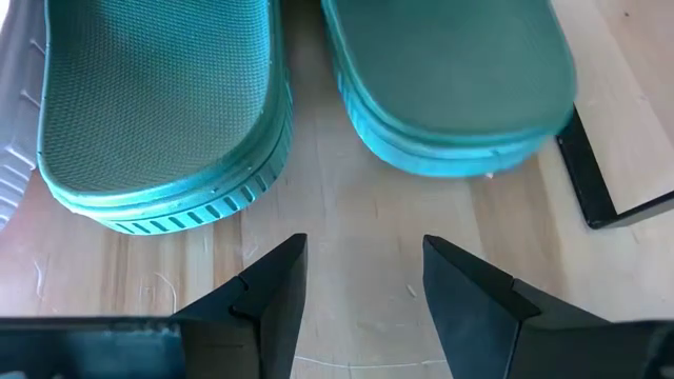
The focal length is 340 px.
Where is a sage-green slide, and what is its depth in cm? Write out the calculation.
Pixel: (166, 131)
Edge pixels: (41, 117), (291, 117)
Apparent size = 291 - 41 = 250 px
Physical size ≈ 8.0 cm
Distance from the camera = focal length × physical size / apparent size = 340 × 8.0 / 250 = 10.9 cm
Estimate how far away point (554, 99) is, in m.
0.112
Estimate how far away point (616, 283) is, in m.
0.115
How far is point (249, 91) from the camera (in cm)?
11.2
